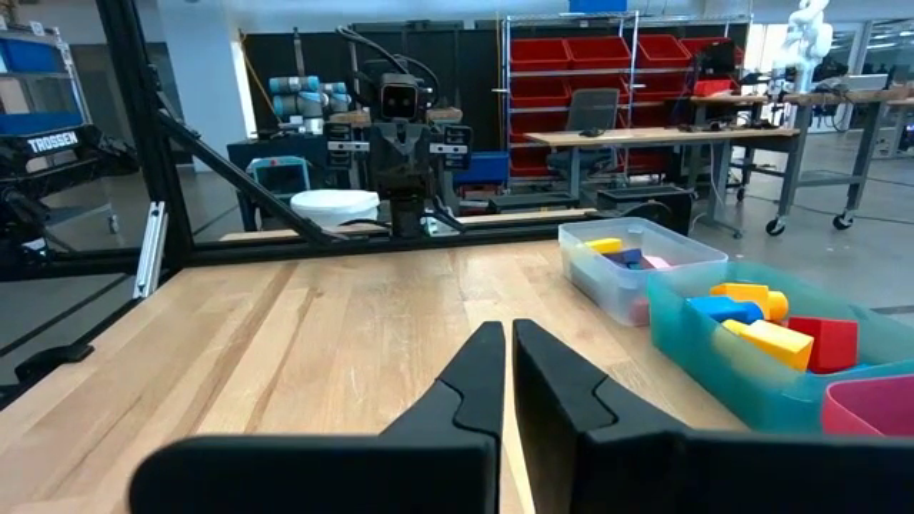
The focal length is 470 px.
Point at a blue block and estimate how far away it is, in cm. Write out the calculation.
Location: (724, 309)
Edge pixels: (692, 306), (762, 314)
Apparent span = √((762 - 692)² + (314 - 306)²) = 70 px
True span ≈ 5.5 cm
Depth = focal length · true span / apparent span = 470 · 5.5 / 70 = 36.9 cm
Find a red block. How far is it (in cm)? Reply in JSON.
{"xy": [833, 357], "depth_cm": 34.5}
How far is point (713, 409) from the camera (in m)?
0.359
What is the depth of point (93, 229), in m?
3.834
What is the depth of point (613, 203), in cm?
253.4
